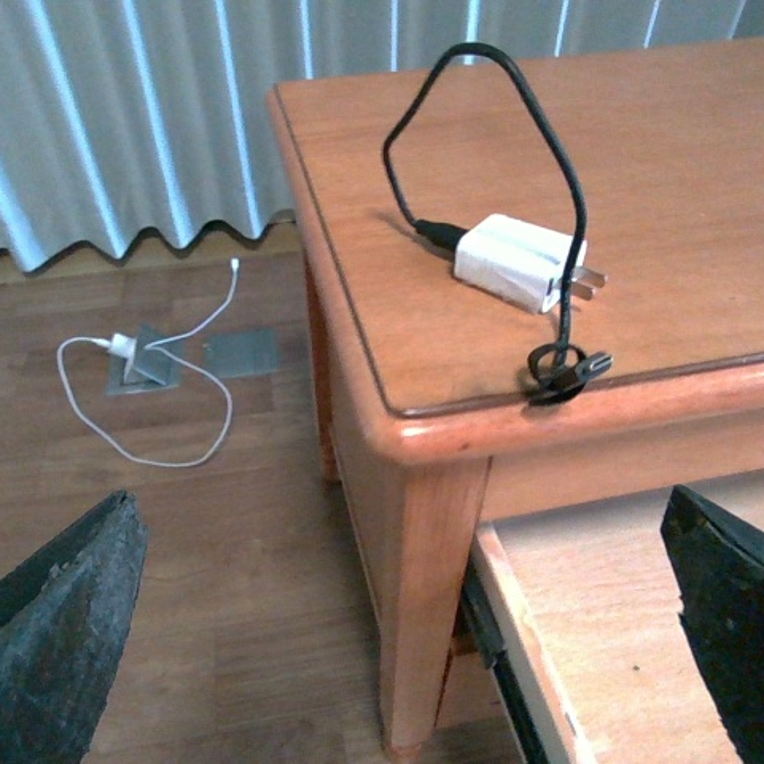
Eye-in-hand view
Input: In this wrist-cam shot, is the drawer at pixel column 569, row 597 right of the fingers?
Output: yes
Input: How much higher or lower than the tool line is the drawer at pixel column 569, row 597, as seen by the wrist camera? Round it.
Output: down by 24 centimetres
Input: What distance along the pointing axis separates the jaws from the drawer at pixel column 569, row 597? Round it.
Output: approximately 20 centimetres
